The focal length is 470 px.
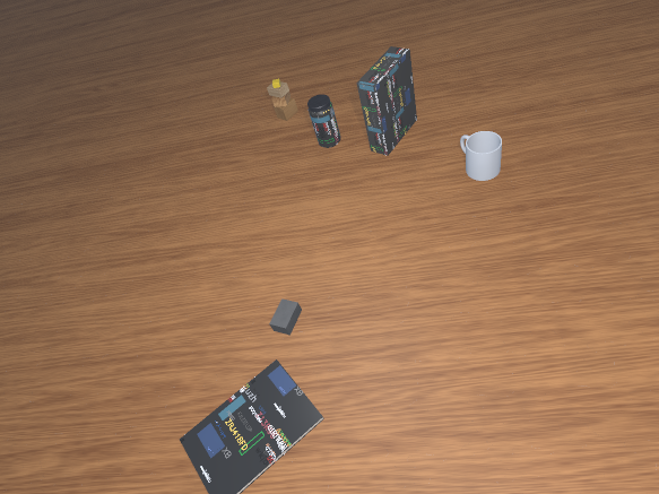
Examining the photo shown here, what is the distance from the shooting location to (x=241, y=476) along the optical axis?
0.84 meters

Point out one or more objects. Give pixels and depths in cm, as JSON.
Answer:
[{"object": "box", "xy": [388, 100], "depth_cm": 119.8}, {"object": "book", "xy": [249, 433], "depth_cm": 88.6}, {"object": "block", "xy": [285, 317], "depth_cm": 100.6}, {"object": "mug", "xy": [482, 162], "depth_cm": 111.4}]

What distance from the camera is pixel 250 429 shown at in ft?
2.92

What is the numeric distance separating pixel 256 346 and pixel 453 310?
42.6cm

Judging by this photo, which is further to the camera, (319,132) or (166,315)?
(319,132)

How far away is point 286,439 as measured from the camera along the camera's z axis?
862 mm

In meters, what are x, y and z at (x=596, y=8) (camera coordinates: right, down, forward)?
(0.856, -0.765, 1.505)

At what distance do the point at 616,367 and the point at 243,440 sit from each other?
68.5cm

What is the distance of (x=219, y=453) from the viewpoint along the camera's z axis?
34.43 inches

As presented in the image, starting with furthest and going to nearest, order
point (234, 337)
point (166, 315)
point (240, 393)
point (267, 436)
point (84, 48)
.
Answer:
1. point (84, 48)
2. point (166, 315)
3. point (234, 337)
4. point (240, 393)
5. point (267, 436)

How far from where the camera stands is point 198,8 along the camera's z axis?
2.25 meters

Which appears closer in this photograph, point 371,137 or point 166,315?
point 166,315

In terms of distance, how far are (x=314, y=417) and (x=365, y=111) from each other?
2.495ft

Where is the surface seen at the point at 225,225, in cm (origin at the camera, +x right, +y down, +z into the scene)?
(-28.0, -5.8, 127.4)

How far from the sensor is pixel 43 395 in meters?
1.06

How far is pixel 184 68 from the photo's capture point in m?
1.90

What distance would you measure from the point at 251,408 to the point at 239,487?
0.462ft

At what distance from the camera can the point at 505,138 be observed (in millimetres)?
1233
